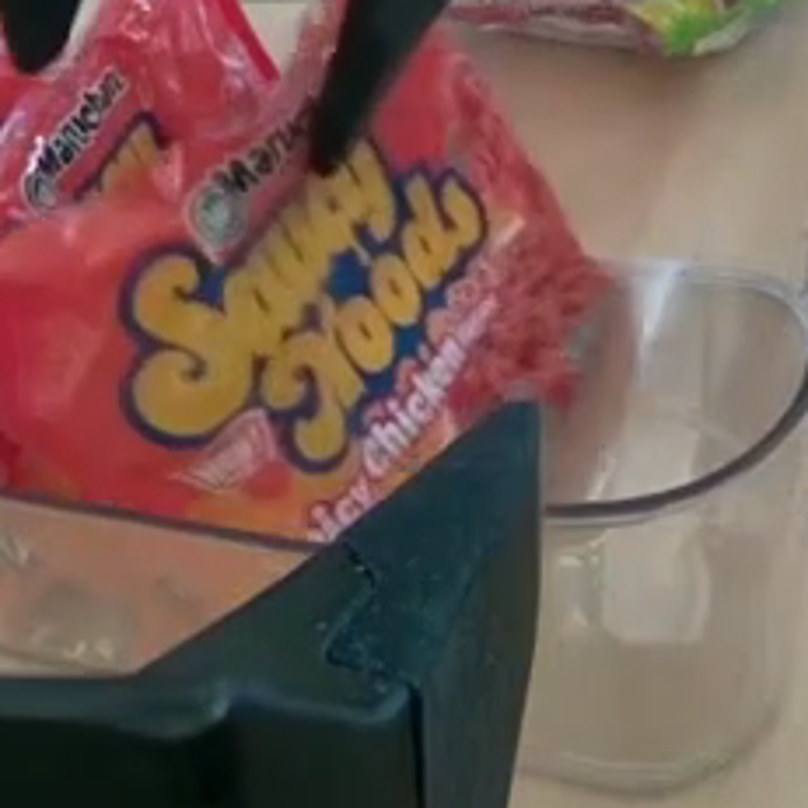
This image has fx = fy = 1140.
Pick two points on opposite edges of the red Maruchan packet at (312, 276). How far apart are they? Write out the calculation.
Physical size ≈ 12.1 cm
Edge pixels: (45, 480), (504, 131)
Size in pixels = √((504 − 45)² + (480 − 131)²) = 577 px
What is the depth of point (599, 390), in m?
0.309
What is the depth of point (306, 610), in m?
0.065
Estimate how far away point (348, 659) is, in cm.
6.0
